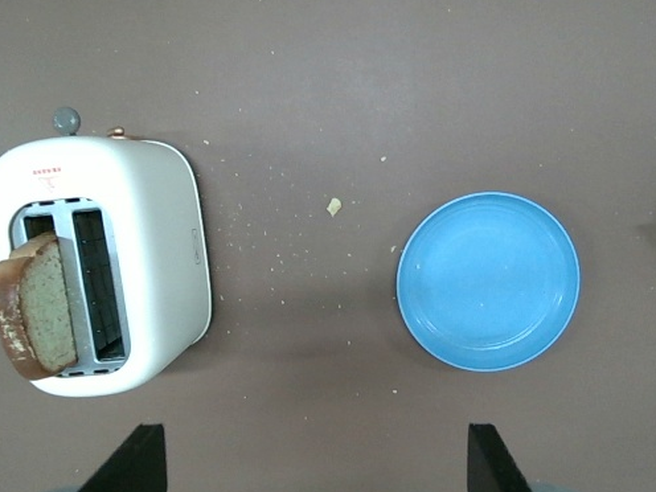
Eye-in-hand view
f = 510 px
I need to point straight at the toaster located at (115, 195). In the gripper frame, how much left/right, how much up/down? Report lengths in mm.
left by 181 mm, up by 77 mm
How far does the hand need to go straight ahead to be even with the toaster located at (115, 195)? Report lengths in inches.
roughly 10.1 in
